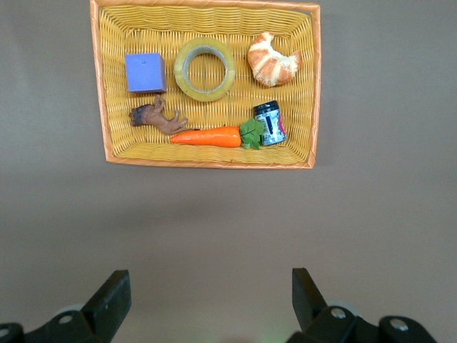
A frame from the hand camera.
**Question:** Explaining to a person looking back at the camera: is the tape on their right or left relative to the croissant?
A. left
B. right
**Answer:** B

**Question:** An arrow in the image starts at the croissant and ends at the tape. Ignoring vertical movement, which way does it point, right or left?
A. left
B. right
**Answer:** A

